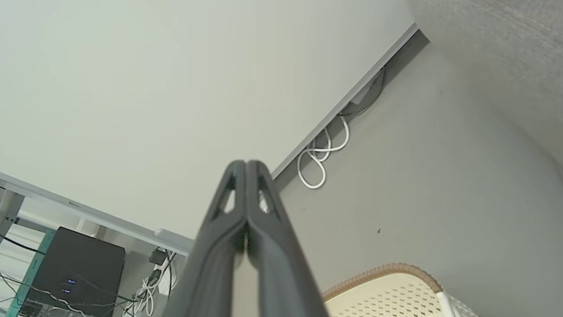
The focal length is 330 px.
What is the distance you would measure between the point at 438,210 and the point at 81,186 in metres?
0.856

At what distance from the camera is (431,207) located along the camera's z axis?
600 mm

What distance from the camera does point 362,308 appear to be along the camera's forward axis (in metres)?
0.505

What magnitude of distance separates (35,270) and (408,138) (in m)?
1.886

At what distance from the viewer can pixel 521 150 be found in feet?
1.723

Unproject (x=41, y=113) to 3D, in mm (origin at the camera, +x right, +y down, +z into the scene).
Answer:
(-558, -105, 699)

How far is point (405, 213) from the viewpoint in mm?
635

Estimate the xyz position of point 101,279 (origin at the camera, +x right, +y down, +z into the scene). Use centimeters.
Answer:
(-111.8, 75.6, 192.4)

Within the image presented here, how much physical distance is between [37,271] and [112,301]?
0.443m

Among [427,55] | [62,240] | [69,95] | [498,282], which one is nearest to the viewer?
[498,282]

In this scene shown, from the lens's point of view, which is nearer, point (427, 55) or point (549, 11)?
point (549, 11)

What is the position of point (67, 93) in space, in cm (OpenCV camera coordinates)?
(-48.0, -14.7, 68.1)

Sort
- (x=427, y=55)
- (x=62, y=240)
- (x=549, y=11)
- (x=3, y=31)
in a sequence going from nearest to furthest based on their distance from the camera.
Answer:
(x=549, y=11) → (x=3, y=31) → (x=427, y=55) → (x=62, y=240)

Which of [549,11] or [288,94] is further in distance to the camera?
[288,94]

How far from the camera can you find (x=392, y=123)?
76.0cm

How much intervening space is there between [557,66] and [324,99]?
60.9 centimetres

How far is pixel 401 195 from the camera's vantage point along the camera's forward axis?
0.659 meters

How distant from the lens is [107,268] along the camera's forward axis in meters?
2.021

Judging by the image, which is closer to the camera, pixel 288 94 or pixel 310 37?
pixel 310 37

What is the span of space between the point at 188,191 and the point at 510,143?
740 mm

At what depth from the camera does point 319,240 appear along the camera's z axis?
78.0cm

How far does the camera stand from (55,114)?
707 mm

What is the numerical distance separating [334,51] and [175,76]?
357mm
